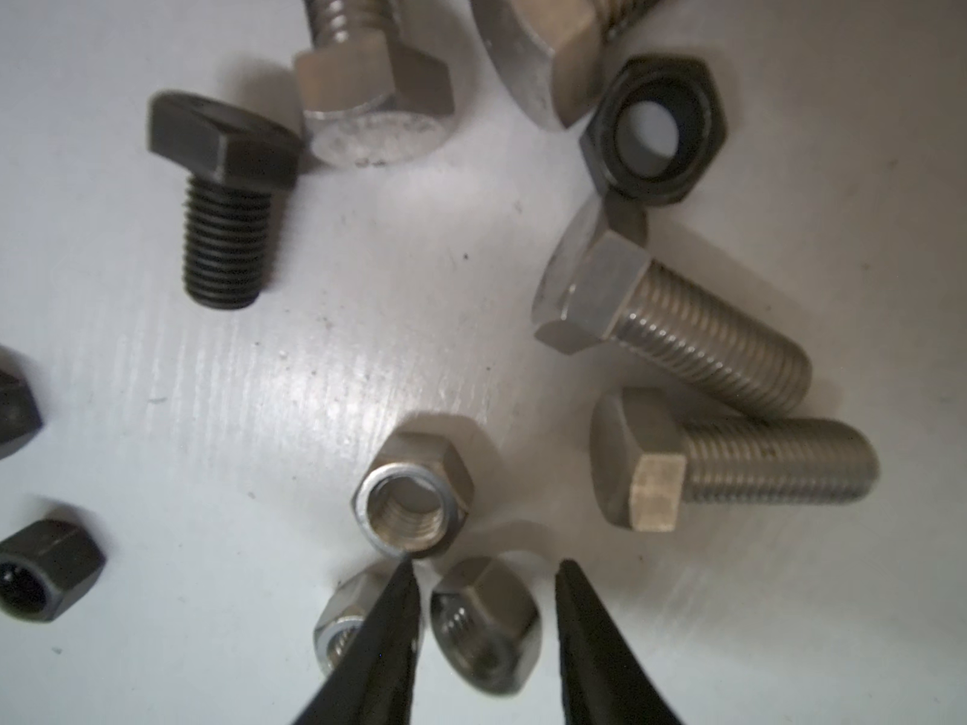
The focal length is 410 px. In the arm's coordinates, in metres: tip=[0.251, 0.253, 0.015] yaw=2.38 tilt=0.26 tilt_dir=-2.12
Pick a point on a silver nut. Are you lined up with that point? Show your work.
Silver nut: pixel (486, 627)
Spot straight below the gripper: (480, 591)
Offset right in the picture ≈ 0.001 m
Offset up in the picture ≈ -0.004 m
Picture right, in the arm's axes = (cos(yaw), sin(yaw)) = (cos(2.38), sin(2.38)) = (-0.724, 0.690)
Picture up, in the arm's axes = (-sin(yaw), cos(yaw)) = (-0.690, -0.724)
Move = offset right · picture right + offset up · picture up = 0.001 · (-0.724, 0.690) + (-0.004) · (-0.690, -0.724) = (0.002, 0.004) m
New position = tip + move = (0.251, 0.253) + (0.002, 0.004) = (0.253, 0.257) m
Distance to move = √(0.002² + 0.004²) = 0.004 m
Lined up (within 0.02 m)? 0.004 < 0.02, so yes
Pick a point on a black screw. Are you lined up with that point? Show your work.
Black screw: pixel (226, 195)
Spot straight below the gripper: (480, 591)
Offset right in the picture ≈ -0.045 m
Offset up in the picture ≈ 0.081 m
Picture right, in the arm's axes = (cos(yaw), sin(yaw)) = (cos(2.38), sin(2.38)) = (-0.724, 0.690)
Picture up, in the arm's axes = (-sin(yaw), cos(yaw)) = (-0.690, -0.724)
Move = offset right · picture right + offset up · picture up = -0.045 · (-0.724, 0.690) + 0.081 · (-0.690, -0.724) = (-0.023, -0.090) m
New position = tip + move = (0.251, 0.253) + (-0.023, -0.090) = (0.228, 0.163) m
Distance to move = √((-0.023)² + (-0.090)²) = 0.093 m
Lined up (within 0.02 m)? 0.093 ≥ 0.02, so no
